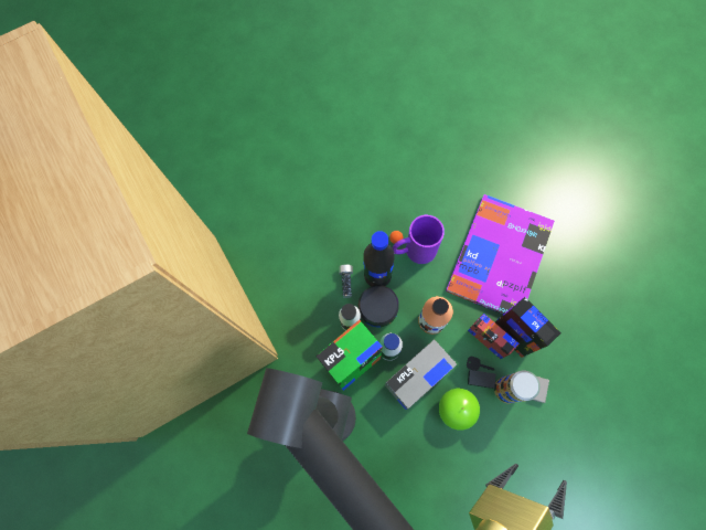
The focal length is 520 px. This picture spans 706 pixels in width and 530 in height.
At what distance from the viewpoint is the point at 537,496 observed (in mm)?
1003

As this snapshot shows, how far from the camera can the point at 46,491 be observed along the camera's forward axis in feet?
3.39

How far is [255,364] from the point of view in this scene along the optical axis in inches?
40.58

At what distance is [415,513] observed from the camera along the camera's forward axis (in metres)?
1.00

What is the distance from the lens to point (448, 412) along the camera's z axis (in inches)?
39.03

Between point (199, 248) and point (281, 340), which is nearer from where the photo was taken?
point (199, 248)

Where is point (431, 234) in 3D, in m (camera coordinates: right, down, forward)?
(0.171, -0.066, 1.136)

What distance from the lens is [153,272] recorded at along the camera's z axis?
1.539ft

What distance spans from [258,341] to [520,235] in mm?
608

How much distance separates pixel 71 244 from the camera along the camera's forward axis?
477 mm

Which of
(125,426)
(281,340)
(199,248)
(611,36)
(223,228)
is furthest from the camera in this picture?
(611,36)

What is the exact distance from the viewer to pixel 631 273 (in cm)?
112.5

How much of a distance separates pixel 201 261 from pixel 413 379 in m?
0.47

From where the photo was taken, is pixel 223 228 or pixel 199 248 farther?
pixel 223 228

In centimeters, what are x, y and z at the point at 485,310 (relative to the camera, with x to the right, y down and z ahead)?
(28.2, 9.7, 111.1)

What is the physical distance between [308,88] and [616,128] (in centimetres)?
73.7

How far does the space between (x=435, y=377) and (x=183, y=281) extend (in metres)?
0.59
